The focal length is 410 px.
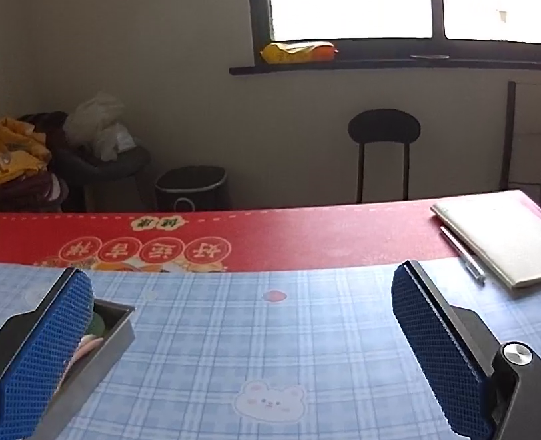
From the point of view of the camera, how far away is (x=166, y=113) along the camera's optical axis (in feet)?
4.506

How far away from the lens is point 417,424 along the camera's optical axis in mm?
312

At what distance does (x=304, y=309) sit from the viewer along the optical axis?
482 millimetres

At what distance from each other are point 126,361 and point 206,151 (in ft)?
3.602

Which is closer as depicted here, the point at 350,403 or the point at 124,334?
the point at 350,403

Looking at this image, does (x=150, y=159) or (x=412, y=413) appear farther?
(x=150, y=159)

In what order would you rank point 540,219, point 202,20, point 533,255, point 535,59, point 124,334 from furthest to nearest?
point 535,59, point 202,20, point 540,219, point 533,255, point 124,334

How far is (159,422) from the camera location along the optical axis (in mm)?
332

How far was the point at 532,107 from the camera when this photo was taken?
52.31 inches

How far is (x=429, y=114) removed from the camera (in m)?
1.361

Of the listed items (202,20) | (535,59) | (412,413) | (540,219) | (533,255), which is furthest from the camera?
(535,59)

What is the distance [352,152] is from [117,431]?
1253mm

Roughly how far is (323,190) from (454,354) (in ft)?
4.618

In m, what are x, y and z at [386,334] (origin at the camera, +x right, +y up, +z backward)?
(0.127, -0.127, -0.428)

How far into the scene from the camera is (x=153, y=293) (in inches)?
20.61

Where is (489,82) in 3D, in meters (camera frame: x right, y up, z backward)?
(0.819, 0.475, -1.304)

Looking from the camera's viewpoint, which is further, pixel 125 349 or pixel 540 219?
pixel 540 219

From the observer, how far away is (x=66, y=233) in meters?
0.683

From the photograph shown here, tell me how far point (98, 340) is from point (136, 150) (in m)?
0.987

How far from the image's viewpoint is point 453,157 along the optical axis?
1.423 m

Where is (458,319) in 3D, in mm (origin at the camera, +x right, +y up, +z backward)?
(44, -24, -87)

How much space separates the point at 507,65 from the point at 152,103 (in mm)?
1318

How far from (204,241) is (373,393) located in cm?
38.5
